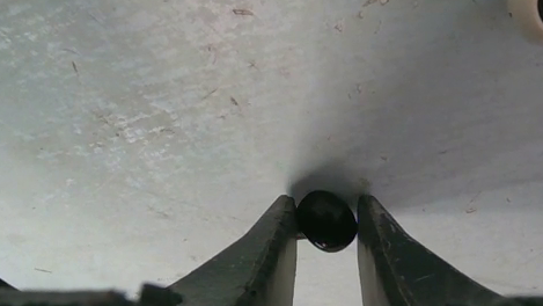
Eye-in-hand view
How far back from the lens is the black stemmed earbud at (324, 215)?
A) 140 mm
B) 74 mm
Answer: A) 140 mm
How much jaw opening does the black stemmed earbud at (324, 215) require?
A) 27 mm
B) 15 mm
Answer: B) 15 mm
